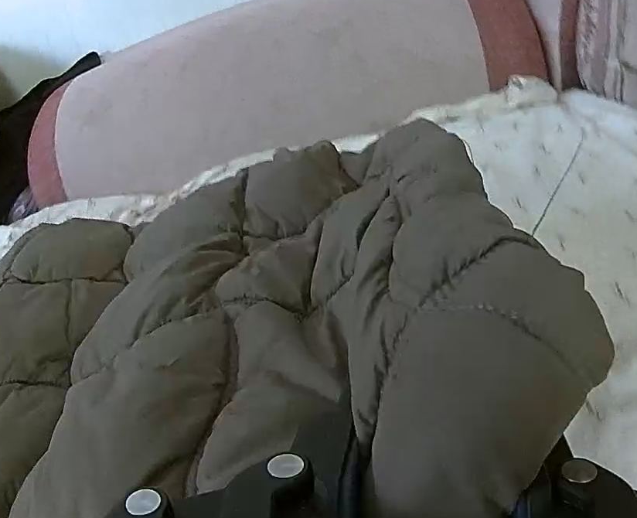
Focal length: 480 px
Prompt: How far does the camera sit from the surface at (301,113)? No need to be exact.
Response: 599 mm

Prompt: Which object lies further away from the lens, the surface at (532,149) or the surface at (51,205)?
Response: The surface at (51,205)

Prompt: Tell me the distance between the camera and the surface at (370,38). No need to be exact.
Response: 585 mm

